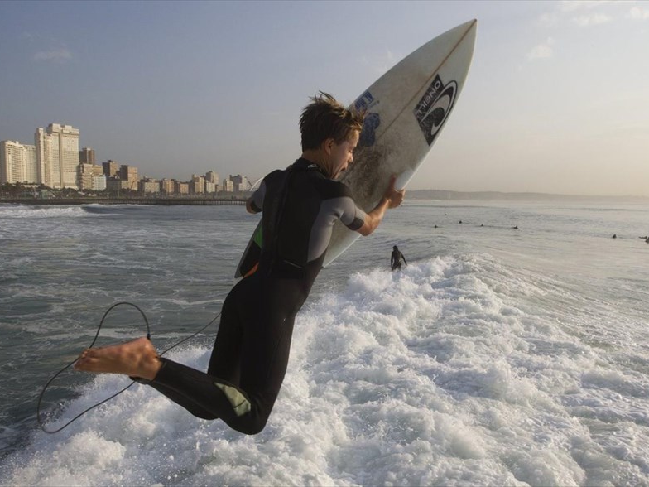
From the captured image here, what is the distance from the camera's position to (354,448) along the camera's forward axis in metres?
6.10

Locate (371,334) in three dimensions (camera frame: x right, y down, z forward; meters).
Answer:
(1.02, 1.99, 10.66)

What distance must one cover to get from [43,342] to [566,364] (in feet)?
35.7

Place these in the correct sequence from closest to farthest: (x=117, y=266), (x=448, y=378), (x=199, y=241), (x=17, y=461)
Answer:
1. (x=17, y=461)
2. (x=448, y=378)
3. (x=117, y=266)
4. (x=199, y=241)

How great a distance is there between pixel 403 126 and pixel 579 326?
31.4 feet

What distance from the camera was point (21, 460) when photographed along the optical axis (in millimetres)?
5994

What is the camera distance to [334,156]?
114 inches

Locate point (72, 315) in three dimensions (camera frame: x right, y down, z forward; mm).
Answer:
(-6855, 1946, 12831)

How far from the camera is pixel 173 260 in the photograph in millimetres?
23449

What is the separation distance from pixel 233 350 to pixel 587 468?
17.2 ft

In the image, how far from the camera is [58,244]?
28.2m

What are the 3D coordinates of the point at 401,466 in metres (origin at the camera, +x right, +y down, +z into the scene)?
(0.89, 2.60, 5.66)

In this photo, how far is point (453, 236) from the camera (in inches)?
1471

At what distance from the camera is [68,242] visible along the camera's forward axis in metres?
29.7

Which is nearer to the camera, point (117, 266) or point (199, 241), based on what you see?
point (117, 266)

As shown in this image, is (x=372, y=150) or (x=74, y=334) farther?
(x=74, y=334)

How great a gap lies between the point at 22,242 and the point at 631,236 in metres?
49.1

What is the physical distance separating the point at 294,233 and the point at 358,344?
7569 mm

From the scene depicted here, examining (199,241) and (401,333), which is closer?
(401,333)

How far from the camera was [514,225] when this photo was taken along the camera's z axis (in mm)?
54783

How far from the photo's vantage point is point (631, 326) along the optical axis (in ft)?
41.2

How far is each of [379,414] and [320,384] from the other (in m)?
1.41

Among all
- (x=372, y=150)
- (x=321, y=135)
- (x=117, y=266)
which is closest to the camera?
(x=321, y=135)
